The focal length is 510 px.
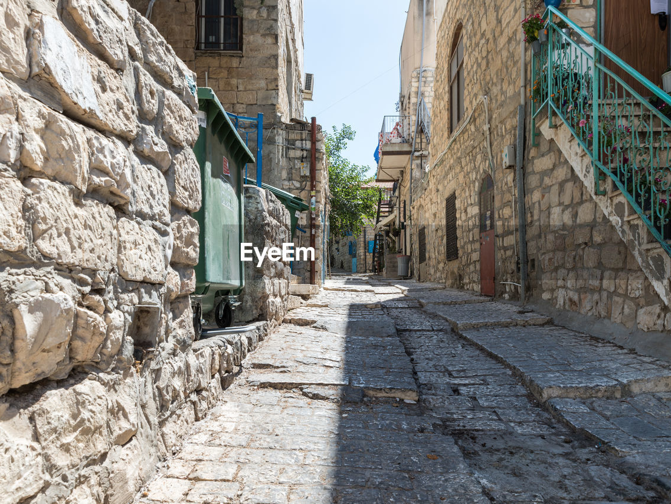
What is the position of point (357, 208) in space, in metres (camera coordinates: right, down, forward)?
(1.03, -2.03, 24.08)

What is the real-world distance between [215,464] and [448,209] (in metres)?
9.72

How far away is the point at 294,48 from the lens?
12892 millimetres

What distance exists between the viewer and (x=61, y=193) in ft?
5.03

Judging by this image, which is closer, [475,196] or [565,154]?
[565,154]

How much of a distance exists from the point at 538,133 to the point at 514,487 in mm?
4942

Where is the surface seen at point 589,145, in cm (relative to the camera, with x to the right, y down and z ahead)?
(242, -102, 487)

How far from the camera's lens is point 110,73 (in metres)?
1.89

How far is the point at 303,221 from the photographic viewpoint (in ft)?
32.8

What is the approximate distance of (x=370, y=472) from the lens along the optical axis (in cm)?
230

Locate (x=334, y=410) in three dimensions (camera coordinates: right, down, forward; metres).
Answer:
(0.00, 0.99, 3.17)

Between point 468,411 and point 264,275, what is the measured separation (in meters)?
2.40

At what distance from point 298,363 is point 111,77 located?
8.87 feet

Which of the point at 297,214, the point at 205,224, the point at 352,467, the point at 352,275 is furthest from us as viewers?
the point at 352,275

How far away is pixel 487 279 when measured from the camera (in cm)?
792

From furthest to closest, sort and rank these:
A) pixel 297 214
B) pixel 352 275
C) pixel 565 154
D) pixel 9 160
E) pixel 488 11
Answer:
1. pixel 352 275
2. pixel 297 214
3. pixel 488 11
4. pixel 565 154
5. pixel 9 160

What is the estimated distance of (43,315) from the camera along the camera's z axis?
4.72ft

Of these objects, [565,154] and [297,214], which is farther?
[297,214]

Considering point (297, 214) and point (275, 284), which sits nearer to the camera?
point (275, 284)

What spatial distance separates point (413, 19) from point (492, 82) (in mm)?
12816

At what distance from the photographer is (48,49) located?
148 cm

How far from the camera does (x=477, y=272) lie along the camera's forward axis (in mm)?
8670

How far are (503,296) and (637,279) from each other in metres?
3.18
